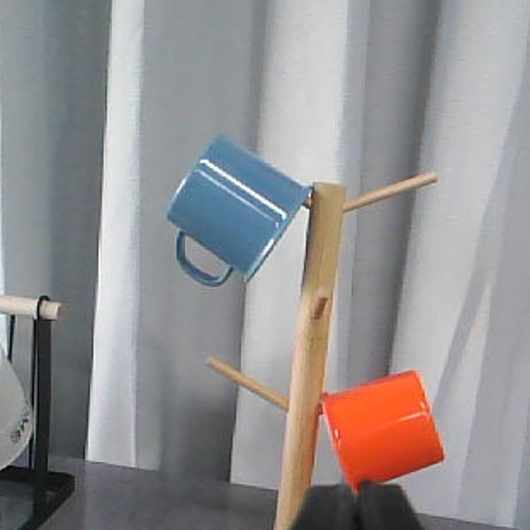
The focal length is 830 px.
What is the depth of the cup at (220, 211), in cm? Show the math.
True span ≈ 6.6 cm
Endpoints: (181, 185), (273, 247)
Span in the image = √((273 − 181)² + (247 − 185)²) = 111 px
Depth = focal length × true span ÷ span in the image = 830 × 6.6 ÷ 111 = 49.4 cm
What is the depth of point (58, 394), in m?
0.80
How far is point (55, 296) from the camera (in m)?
0.78
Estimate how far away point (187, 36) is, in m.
0.69
